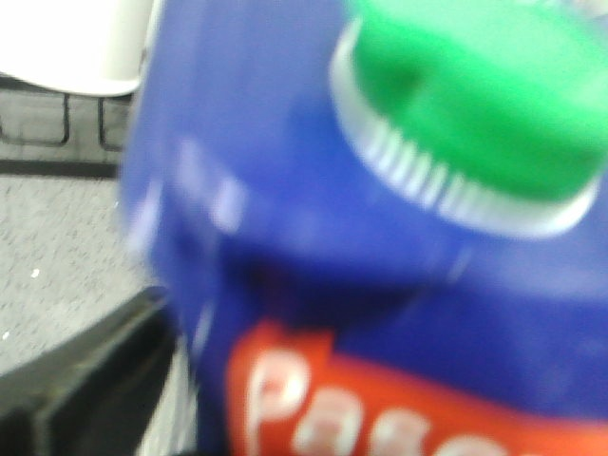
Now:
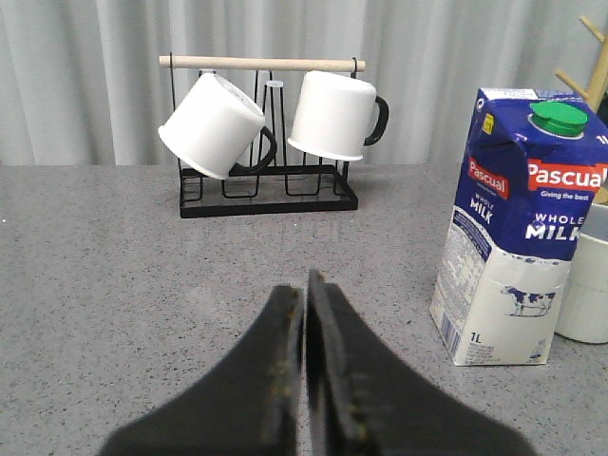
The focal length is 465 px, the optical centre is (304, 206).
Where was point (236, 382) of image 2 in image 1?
on the gripper
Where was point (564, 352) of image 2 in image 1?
out of view
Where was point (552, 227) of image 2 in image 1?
out of view
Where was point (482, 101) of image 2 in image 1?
out of view
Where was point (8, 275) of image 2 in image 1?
out of view
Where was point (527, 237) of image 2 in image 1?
out of view
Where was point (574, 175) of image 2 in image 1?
out of view
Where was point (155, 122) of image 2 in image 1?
out of view
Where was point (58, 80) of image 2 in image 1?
out of view
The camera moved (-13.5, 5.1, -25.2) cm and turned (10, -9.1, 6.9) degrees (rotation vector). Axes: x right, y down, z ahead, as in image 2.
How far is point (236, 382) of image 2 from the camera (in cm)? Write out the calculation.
In image 1: it moves with the camera, so can't triangulate
Estimated depth ≈ 6.8 cm
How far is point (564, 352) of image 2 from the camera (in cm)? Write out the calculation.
In image 1: out of view, so can't triangulate
Estimated depth ≈ 39.0 cm
